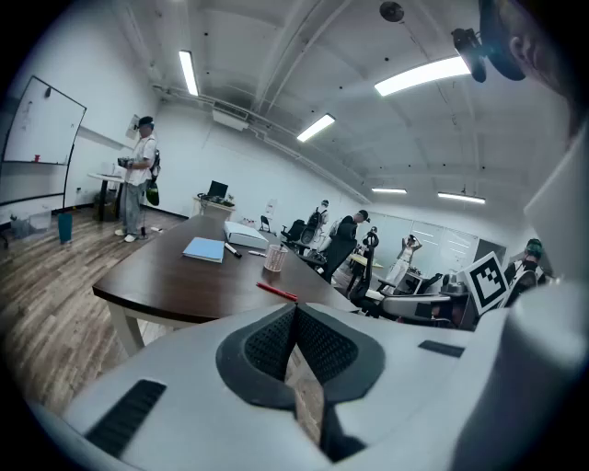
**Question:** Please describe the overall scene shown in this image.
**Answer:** The photograph shows a white-walled indoor workspace with wood-patterned flooring and bright ceiling lights, seen through a fisheye lens. A brown table holding a few small items stands in front of the gripper, while several people, chairs and pieces of equipment occupy the background. A whiteboard stands on the left side of the room.

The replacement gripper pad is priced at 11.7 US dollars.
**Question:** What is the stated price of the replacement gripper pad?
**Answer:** The replacement gripper pad is priced at 11.7 US dollars.

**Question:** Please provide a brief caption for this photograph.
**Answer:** A wide-angle view from a gripper shows a dark wooden table in a bright room where several people are standing.

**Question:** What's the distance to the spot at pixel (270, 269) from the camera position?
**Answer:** 0.61 metres

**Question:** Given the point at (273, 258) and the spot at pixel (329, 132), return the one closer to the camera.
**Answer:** the point at (273, 258)

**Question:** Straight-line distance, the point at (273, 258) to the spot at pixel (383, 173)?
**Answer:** 5.62 metres

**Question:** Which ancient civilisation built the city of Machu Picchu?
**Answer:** The Inca civilisation

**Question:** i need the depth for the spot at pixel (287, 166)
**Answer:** 4.14 metres

